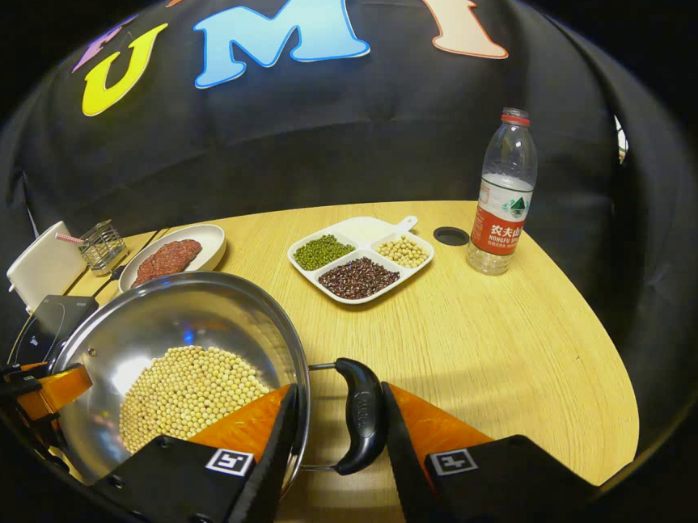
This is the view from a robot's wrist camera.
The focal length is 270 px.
Which is at less depth: the point at column 361, row 297 or the point at column 412, row 410? the point at column 412, row 410
If I drew a straight line from the point at column 129, row 329 to the point at column 258, row 447, how long would it be? 22.0 centimetres
Work out how far the point at column 258, row 447 is from the camera's viewpoint. 6.9 centimetres
camera to the point at column 171, row 180 distance pls 43.8 centimetres
distance from camera to the point at column 129, row 329? 18.5 centimetres
the camera and the point at column 432, row 248 less than 10 centimetres apart? Return a boolean. false
From the camera, how far is the point at column 336, row 279? 28.1 centimetres
